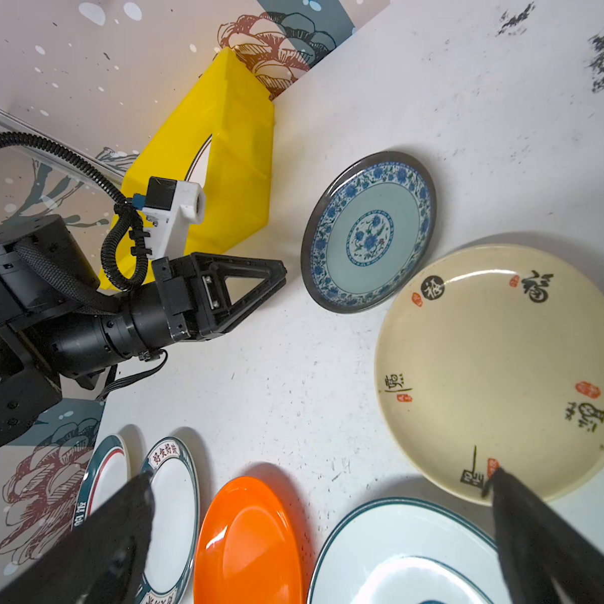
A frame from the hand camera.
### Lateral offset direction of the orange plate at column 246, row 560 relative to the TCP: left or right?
Left, I think.

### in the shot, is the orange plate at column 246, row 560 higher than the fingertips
No.

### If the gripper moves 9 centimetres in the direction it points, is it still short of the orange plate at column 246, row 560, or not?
Yes

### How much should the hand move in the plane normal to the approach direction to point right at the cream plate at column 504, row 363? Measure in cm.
Go 11.9 centimetres right and 4.8 centimetres down.

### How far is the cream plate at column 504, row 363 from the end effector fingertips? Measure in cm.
About 17.3 centimetres from the cream plate at column 504, row 363.

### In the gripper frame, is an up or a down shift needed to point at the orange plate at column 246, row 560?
Go down.

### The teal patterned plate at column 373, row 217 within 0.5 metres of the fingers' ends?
Yes

